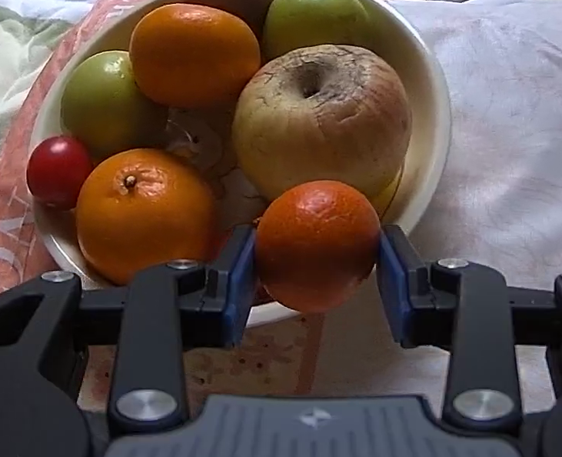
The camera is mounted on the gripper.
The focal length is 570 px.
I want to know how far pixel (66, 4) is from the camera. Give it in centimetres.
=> about 68.3 centimetres
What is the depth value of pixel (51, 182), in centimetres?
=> about 24.3 centimetres
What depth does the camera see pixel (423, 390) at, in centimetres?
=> about 22.5 centimetres
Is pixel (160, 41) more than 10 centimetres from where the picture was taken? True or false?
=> true
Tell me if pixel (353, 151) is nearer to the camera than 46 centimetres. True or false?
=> true
